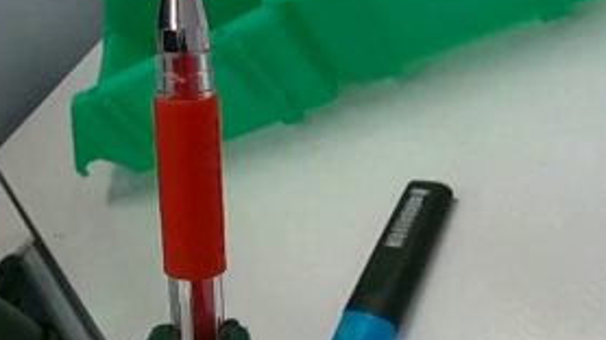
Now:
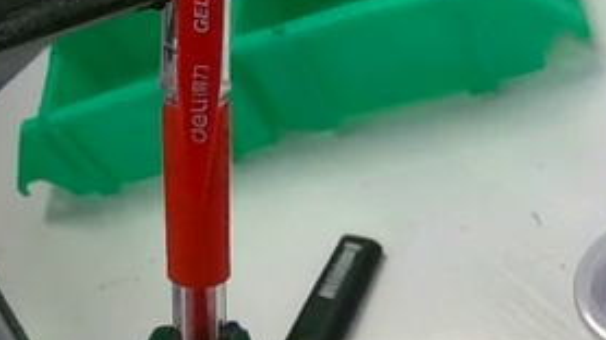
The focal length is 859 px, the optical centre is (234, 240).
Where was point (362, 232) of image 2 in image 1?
[430, 176]
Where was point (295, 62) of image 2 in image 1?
[346, 2]
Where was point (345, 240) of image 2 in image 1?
[411, 187]
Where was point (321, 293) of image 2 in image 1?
[388, 243]
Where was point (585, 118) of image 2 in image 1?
out of view
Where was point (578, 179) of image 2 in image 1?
out of view
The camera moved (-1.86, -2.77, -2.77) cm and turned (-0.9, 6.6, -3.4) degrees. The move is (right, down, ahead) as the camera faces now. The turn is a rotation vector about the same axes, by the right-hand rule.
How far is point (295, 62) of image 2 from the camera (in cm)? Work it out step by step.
In image 1: (346, 2)
Lens distortion: small
With the camera's turn undone = (346, 2) rotated by (0.9, -6.6, 3.4) degrees = (261, -6)
Shift in y = -6 - 62 = -68 px
Pixels from centre = -6 - 240 = -246 px
Depth = (focal length * move down - pixels from centre * move ahead) / shift = (859 * (-2.77) - (-246) * (-2.77)) / (-68) = (-2379.43 - 681.42) / (-68) = -3060.85 / (-68) = 45.0 cm
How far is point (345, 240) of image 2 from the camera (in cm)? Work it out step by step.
In image 1: (411, 187)
Lens distortion: small
With the camera's turn undone = (411, 187) rotated by (0.9, -6.6, 3.4) degrees = (313, 182)
Shift in y = 182 - 240 = -58 px
Pixels from centre = 182 - 240 = -58 px
Depth = (focal length * move down - pixels from centre * move ahead) / shift = (859 * (-2.77) - (-58) * (-2.77)) / (-58) = (-2379.43 - 160.66) / (-58) = -2540.09 / (-58) = 43.8 cm
